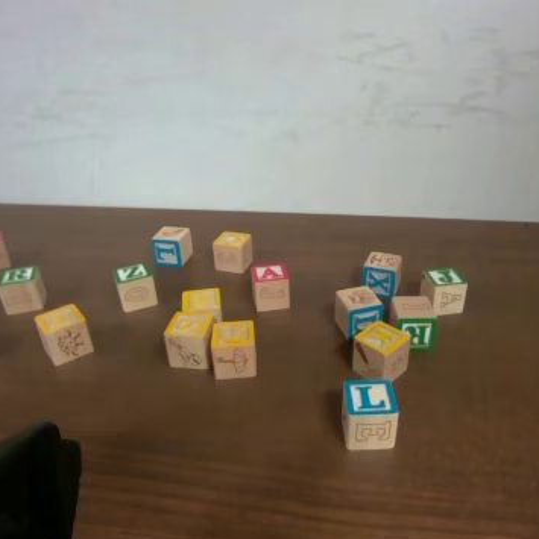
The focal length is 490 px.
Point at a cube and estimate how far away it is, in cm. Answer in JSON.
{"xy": [231, 342], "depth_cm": 35.5}
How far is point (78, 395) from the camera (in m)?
0.35
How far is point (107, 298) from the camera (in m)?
0.46
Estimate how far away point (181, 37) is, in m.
0.55
